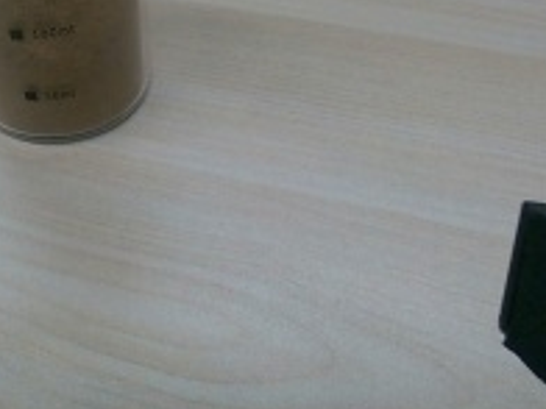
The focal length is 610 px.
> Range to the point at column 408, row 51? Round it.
around 24 cm
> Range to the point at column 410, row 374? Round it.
around 16 cm
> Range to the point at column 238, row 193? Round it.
around 19 cm
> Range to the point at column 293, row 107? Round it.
around 21 cm
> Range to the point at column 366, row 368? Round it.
around 16 cm
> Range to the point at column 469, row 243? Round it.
around 19 cm
